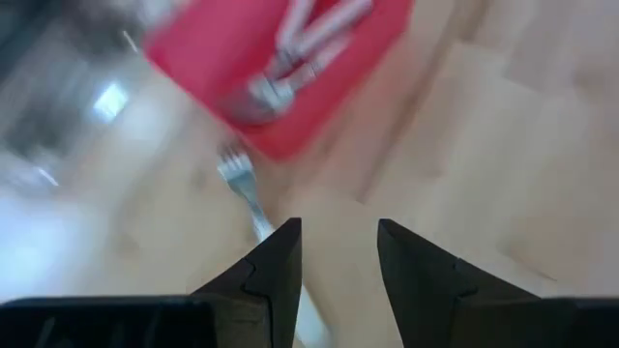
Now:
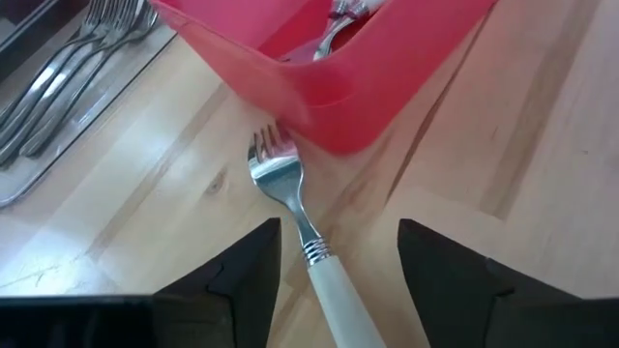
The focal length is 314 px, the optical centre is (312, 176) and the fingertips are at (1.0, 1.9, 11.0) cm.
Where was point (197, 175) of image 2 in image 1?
[183, 170]
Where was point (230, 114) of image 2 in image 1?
[202, 124]
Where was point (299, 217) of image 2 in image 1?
[253, 205]
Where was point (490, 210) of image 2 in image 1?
[358, 198]
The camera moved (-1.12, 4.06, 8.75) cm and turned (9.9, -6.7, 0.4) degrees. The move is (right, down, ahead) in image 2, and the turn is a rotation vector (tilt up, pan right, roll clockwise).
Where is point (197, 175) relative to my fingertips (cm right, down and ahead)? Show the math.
Match in image 1: (183, 170)
Lens distortion: small
Without the rotation = (183, 170) rotated by (-9.9, 6.7, -0.4) degrees = (223, 225)
Shift in y = 225 - 175 = 50 px
Pixels from centre = 225 - 176 = 49 px
Depth = (focal length * move down - pixels from centre * move ahead) / shift = (314 * 4.06 - 49 * 8.75) / 50 = (1274.84 - 428.75) / 50 = 846.09 / 50 = 16.9 cm
Right of the camera = (x - centre x) * depth / focal length = (197 - 312) * 16.9 / 314 = -6.2 cm
Down from the camera = (y - centre y) * depth / focal length = (175 - 176) * 16.9 / 314 = -0.1 cm
Offset = (right, down, depth) - fingertips = (-6.2, -0.1, 16.9) - (1.0, 1.9, 11.0) = (-7.2, -2.0, 5.9) cm
Between the fingers? no
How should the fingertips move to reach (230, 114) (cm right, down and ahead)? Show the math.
Match in image 1: (202, 124)
Lens distortion: small
Without the rotation = (202, 124) rotated by (-9.9, 6.7, -0.4) degrees = (243, 180)
Shift in y = 180 - 114 = 66 px
Pixels from centre = 180 - 176 = 4 px
Depth = (focal length * move down - pixels from centre * move ahead) / shift = (314 * 4.06 - 4 * 8.75) / 66 = (1274.84 - 35) / 66 = 1239.84 / 66 = 18.8 cm
Right of the camera = (x - centre x) * depth / focal length = (230 - 312) * 18.8 / 314 = -4.9 cm
Down from the camera = (y - centre y) * depth / focal length = (114 - 176) * 18.8 / 314 = -3.7 cm
Offset = (right, down, depth) - fingertips = (-4.9, -3.7, 18.8) - (1.0, 1.9, 11.0) = (-5.9, -5.6, 7.8) cm
Between the fingers? no
